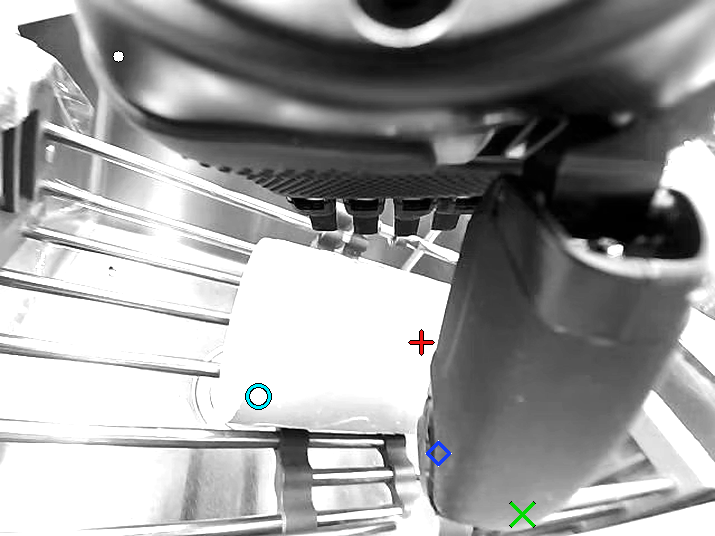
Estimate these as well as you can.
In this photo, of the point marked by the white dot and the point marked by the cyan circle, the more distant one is the point marked by the cyan circle.
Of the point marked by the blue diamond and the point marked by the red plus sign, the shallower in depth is the point marked by the blue diamond.
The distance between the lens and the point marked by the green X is 0.07 meters.
